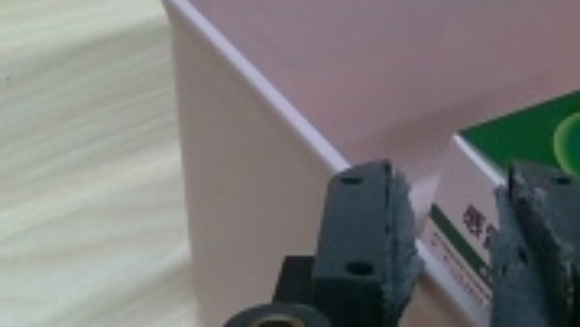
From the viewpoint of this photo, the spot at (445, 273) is 9.1 cm away.
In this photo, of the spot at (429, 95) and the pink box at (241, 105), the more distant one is the spot at (429, 95).
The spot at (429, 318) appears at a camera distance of 9.4 cm.
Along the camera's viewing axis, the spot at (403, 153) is 26.8 cm out.
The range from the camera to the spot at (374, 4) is 21.5 cm.
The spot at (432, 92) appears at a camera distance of 25.6 cm.
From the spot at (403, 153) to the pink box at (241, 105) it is 14.7 cm.
